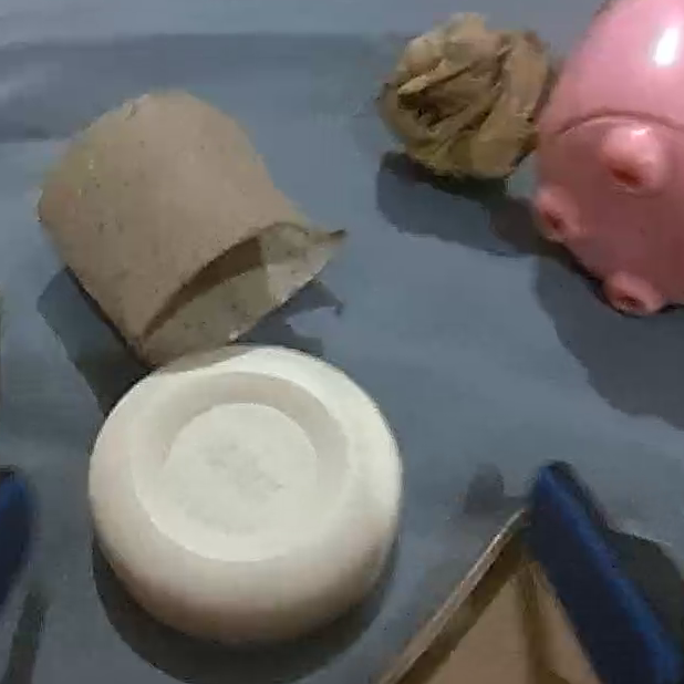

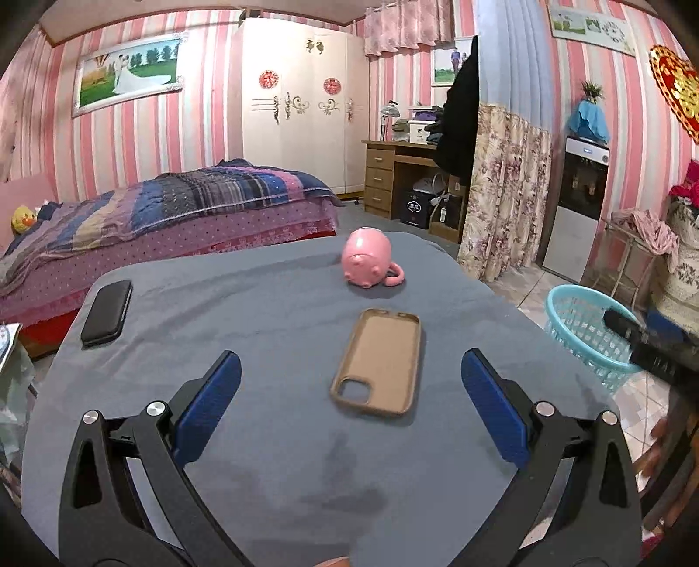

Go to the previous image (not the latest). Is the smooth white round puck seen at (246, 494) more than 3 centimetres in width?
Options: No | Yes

Yes

